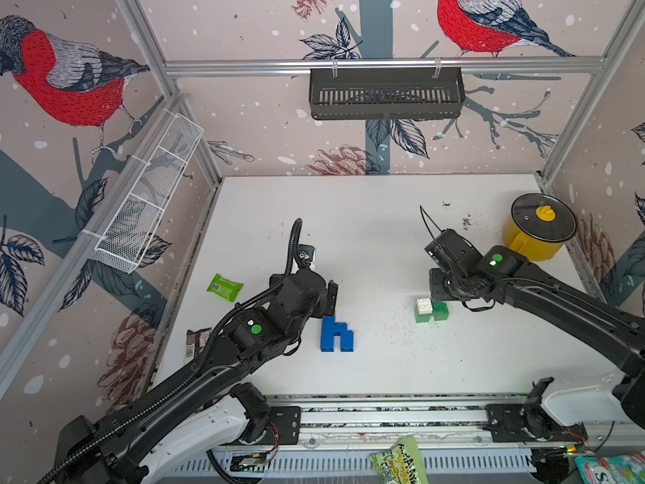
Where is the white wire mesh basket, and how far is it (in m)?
(124, 245), 0.731 m
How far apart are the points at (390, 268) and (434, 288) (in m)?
0.293
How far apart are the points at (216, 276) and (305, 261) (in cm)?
44.8
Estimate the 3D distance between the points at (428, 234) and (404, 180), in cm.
66.2
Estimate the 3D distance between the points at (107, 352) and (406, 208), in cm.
85.9
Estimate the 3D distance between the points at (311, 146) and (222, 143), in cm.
29.9
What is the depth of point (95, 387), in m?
0.737
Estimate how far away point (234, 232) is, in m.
1.083
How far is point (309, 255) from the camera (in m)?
0.672
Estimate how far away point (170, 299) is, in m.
0.997
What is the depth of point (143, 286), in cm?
89.3
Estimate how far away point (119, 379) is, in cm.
79.5
